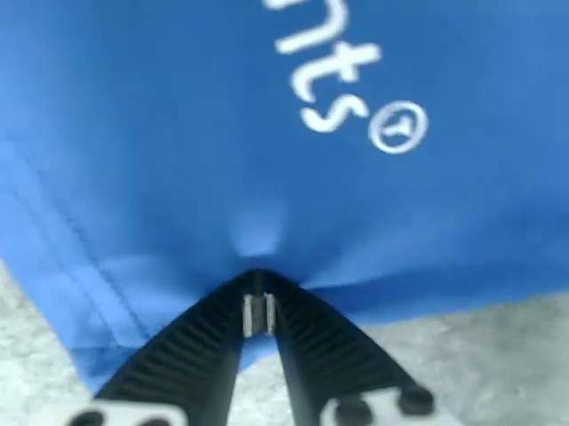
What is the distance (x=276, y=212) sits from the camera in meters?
0.124

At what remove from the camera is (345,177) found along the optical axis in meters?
0.121

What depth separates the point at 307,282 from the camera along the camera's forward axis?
0.137 meters

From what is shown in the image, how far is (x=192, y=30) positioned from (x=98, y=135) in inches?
1.47

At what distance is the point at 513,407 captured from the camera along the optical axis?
0.206m

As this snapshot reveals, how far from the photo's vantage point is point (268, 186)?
0.120 metres

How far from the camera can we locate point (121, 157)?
112 mm

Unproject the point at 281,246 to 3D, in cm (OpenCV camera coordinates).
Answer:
(0.2, 1.2, 13.0)

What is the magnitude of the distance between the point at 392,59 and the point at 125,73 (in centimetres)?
7.1

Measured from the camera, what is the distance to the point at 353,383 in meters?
0.085

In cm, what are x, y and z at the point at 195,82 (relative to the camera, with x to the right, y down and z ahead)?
(-2.1, -3.3, 10.5)

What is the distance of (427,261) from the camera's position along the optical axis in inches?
5.36

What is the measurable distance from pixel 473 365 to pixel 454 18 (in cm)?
14.3

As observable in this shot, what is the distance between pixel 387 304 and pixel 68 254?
0.348 feet

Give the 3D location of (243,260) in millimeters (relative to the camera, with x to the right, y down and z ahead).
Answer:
(-11, 17, 131)

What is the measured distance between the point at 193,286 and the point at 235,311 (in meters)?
0.028

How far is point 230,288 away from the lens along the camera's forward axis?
122 millimetres

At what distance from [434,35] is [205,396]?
4.08 inches
